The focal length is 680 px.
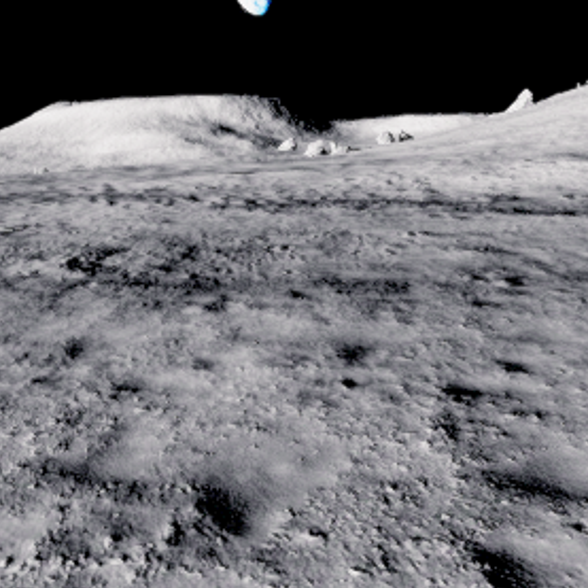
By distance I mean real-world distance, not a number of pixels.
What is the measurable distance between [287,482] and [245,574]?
1.24m

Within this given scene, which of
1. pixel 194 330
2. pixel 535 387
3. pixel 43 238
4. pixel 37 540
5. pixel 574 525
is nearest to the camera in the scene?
pixel 574 525

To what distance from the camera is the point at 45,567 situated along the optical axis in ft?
17.9

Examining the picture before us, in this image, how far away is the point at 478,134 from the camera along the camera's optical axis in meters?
74.6

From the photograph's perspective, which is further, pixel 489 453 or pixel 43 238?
pixel 43 238

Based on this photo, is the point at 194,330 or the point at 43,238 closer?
the point at 194,330

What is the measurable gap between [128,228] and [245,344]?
59.5 feet

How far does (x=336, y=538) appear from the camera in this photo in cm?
524

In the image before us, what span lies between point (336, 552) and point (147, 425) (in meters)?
3.32

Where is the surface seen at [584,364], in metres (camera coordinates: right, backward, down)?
(3.64, -8.15, 0.89)

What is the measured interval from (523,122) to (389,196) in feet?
154

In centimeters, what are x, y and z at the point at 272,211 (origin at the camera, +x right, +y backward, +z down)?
(-78, -3067, -376)

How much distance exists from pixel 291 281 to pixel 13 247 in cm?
1266

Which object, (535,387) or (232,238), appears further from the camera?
(232,238)

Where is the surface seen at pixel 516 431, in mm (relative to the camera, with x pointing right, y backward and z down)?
(2193, -6552, 1340)

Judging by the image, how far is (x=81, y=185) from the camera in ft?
211

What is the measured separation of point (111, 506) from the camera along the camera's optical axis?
618cm

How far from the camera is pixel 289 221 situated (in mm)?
26058

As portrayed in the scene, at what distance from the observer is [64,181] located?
7716 cm

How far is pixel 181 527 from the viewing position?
570cm

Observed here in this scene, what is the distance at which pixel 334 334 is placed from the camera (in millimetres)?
10539

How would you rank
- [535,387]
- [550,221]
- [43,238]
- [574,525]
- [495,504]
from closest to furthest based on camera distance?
[574,525] < [495,504] < [535,387] < [550,221] < [43,238]

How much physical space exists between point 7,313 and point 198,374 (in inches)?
245
